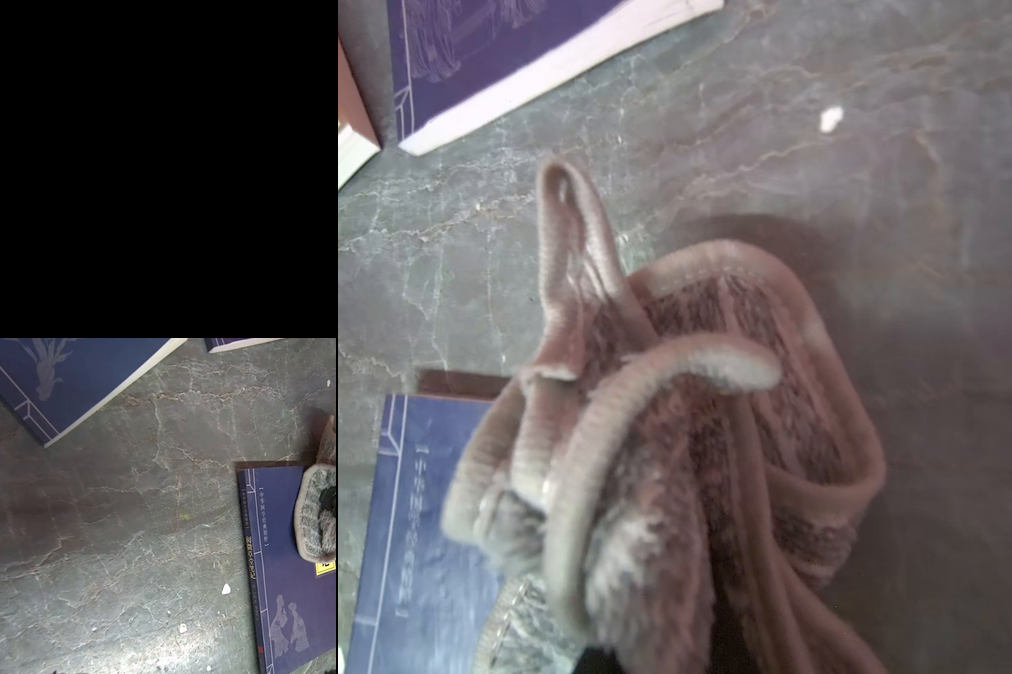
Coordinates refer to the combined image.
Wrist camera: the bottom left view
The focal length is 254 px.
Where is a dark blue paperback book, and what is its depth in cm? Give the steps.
Location: (300, 598)
Endpoints: (285, 462), (308, 662)
Size in pixels = sqrt((308 - 285)**2 + (662 - 462)**2) = 201 px
Physical size ~ 19.1 cm
Depth = focal length * physical size / size in pixels = 254 * 19.1 / 201 = 24.1 cm
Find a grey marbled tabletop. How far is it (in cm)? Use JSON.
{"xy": [73, 552], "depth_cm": 16.1}
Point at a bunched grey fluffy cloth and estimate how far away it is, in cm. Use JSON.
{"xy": [312, 524], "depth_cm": 25.2}
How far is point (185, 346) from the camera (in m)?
0.194
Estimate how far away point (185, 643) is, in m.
0.204
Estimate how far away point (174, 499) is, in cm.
19.4
